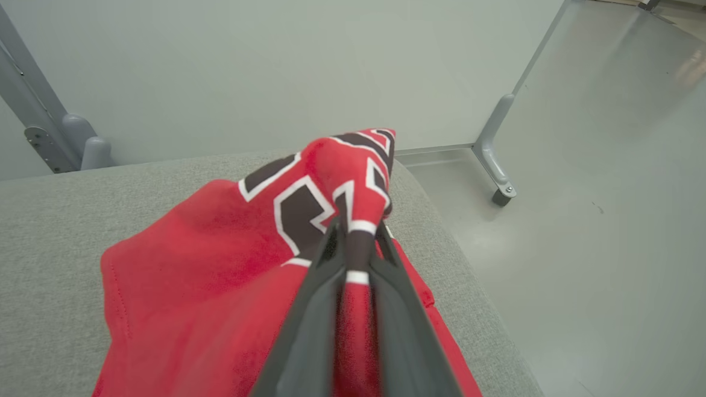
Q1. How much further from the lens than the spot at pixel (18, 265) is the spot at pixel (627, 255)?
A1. 525 millimetres.

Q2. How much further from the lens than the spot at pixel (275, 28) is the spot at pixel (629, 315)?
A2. 115 millimetres.

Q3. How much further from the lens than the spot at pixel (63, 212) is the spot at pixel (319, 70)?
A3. 354 millimetres.

